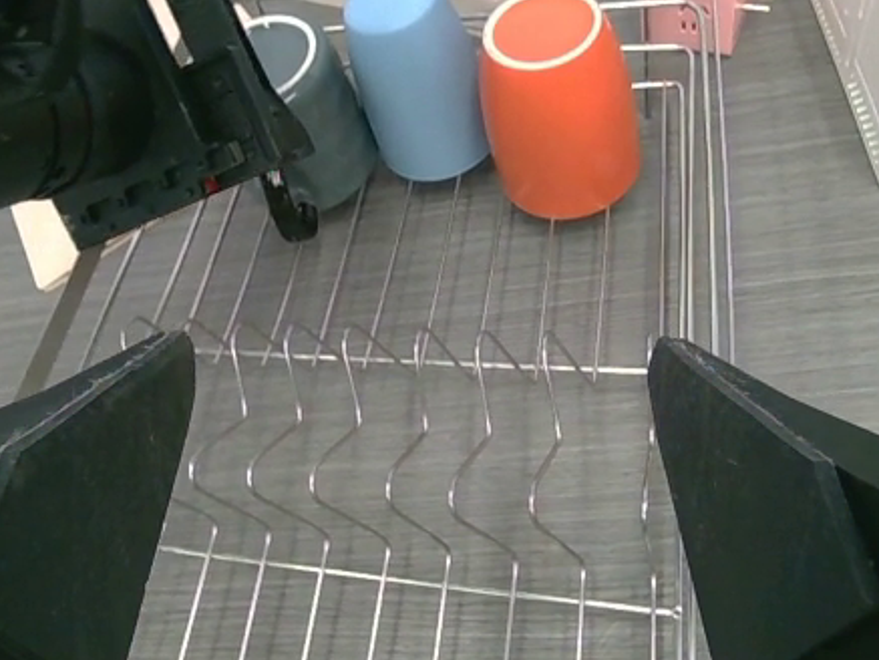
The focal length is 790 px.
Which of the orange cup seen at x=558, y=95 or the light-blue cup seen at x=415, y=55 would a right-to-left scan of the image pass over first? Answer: the orange cup
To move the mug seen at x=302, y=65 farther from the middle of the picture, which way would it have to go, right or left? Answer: left
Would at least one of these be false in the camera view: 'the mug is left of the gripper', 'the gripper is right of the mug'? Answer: no
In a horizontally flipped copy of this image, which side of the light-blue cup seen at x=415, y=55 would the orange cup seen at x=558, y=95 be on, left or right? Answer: left
